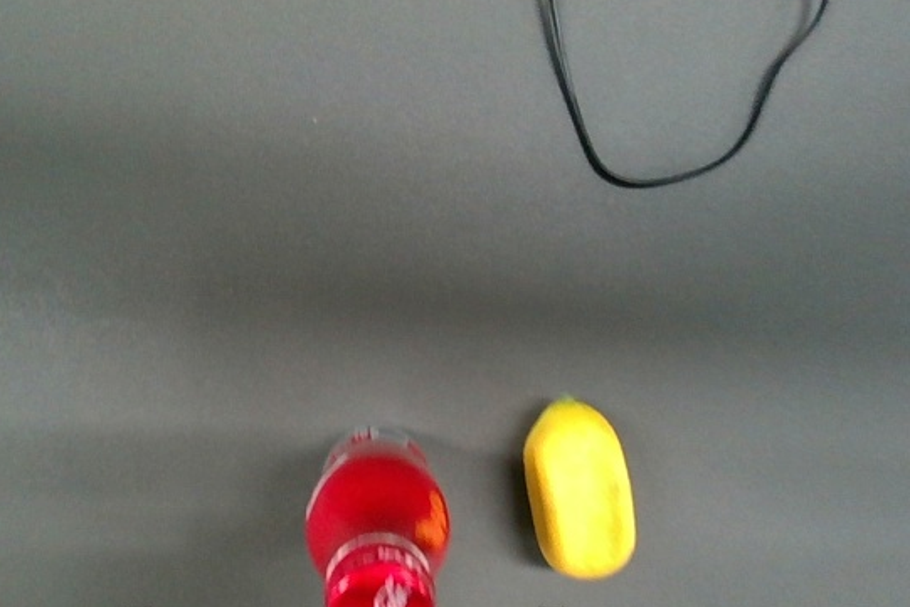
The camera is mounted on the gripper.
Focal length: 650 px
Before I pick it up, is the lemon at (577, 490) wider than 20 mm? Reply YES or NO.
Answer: YES
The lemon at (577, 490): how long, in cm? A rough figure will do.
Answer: 9
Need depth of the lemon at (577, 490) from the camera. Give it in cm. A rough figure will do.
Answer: 30
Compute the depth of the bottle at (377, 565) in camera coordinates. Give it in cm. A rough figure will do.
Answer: 16
